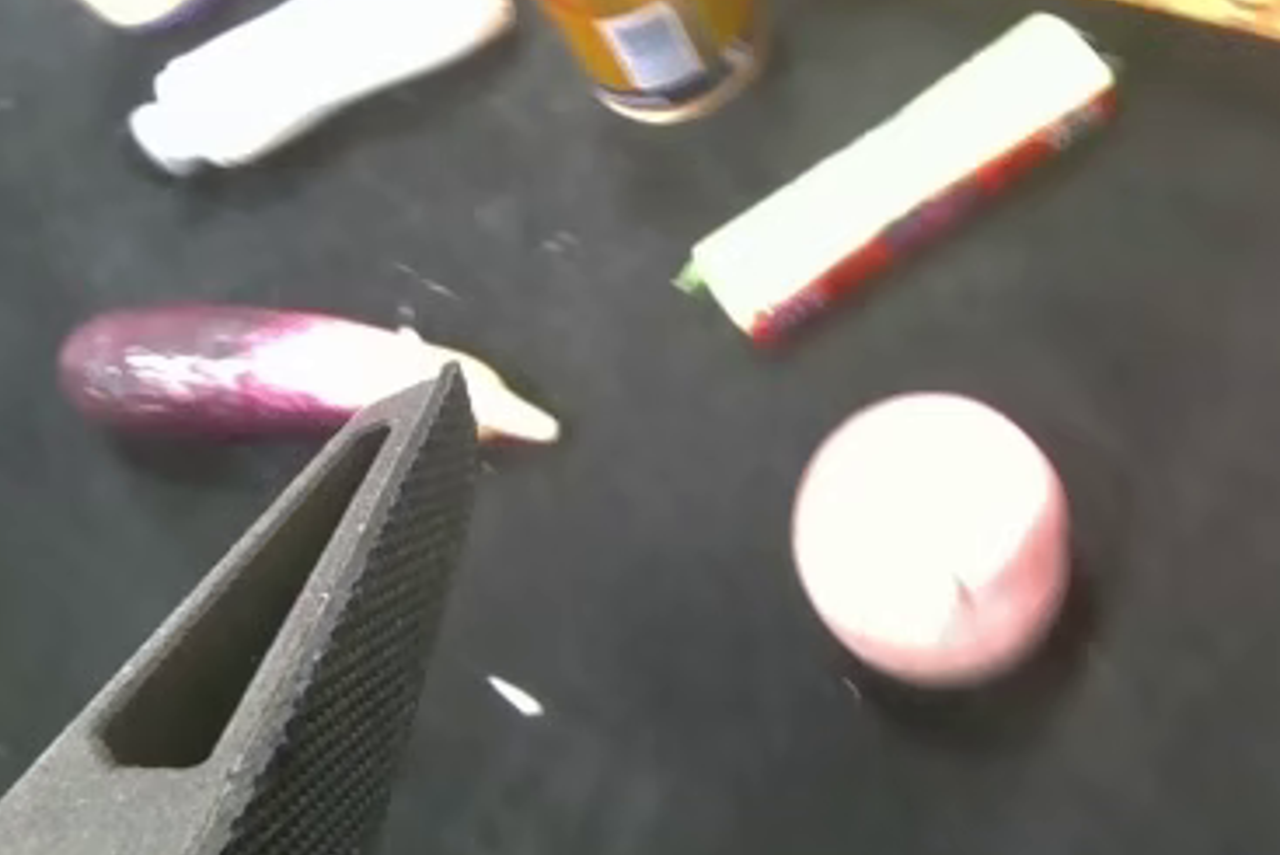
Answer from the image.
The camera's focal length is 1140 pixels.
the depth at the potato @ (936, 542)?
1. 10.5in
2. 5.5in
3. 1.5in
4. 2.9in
1.
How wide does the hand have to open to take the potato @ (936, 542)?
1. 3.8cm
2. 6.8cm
2.
